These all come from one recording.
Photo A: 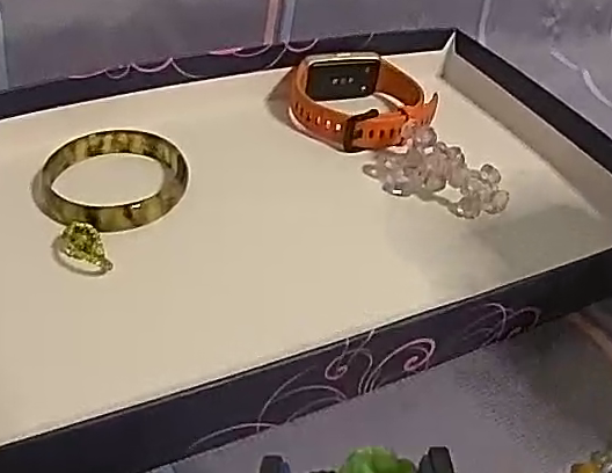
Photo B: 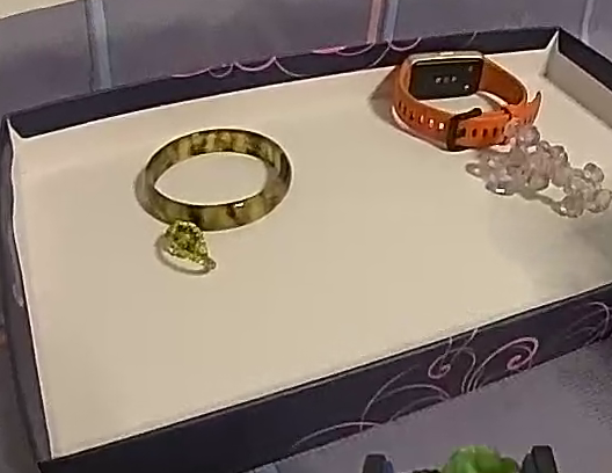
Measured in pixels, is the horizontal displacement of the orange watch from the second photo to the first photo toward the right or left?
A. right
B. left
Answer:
B
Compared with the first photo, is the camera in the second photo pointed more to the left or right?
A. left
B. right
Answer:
A
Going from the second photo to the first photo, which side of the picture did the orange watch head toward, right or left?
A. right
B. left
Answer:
B
